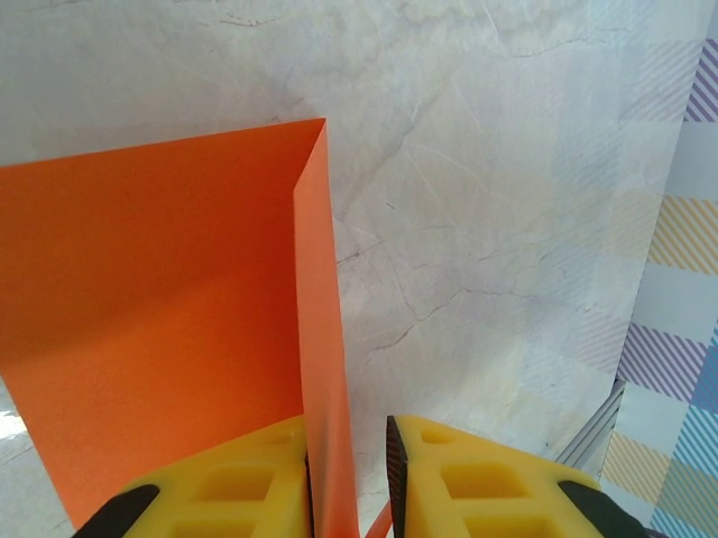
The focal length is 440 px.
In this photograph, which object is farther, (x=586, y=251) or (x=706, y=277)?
(x=706, y=277)

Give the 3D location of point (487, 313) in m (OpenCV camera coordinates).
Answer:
(0.077, 0.024, 0.250)

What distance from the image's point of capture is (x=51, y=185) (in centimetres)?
9.0

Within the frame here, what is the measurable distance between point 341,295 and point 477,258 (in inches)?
3.71

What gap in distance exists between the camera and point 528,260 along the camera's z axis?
27.2 centimetres

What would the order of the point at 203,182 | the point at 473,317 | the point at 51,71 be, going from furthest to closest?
the point at 473,317 → the point at 203,182 → the point at 51,71

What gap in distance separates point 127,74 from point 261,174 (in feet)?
0.13

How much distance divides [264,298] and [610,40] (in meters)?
0.28

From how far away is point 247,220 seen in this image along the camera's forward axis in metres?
0.12

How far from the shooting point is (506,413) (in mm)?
315

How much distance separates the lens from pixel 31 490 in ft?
0.34

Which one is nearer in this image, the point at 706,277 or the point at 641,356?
the point at 706,277

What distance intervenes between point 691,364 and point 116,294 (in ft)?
2.25

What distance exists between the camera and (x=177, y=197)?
107 mm

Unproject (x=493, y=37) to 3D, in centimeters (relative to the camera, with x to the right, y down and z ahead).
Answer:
(6.0, -9.9, 18.5)

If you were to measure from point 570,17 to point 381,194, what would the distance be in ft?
0.53

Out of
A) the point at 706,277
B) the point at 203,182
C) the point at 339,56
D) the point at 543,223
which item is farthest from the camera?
the point at 706,277

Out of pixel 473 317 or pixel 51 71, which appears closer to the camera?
pixel 51 71

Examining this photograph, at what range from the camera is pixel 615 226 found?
1.269 ft

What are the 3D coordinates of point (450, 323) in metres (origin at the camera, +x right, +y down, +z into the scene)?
(0.050, 0.027, 0.224)

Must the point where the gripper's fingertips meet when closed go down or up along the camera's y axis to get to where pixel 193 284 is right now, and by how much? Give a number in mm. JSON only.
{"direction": "up", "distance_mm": 32}

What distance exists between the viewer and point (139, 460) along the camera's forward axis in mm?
119

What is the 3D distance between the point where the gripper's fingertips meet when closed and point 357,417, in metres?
0.10

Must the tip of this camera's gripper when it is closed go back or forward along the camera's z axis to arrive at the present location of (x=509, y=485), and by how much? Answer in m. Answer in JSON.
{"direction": "back", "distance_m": 0.026}

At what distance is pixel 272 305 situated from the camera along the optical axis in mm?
135

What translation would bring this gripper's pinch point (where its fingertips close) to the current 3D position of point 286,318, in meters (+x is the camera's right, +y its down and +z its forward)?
(-0.022, -0.020, 0.047)

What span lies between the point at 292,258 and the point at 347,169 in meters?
0.04
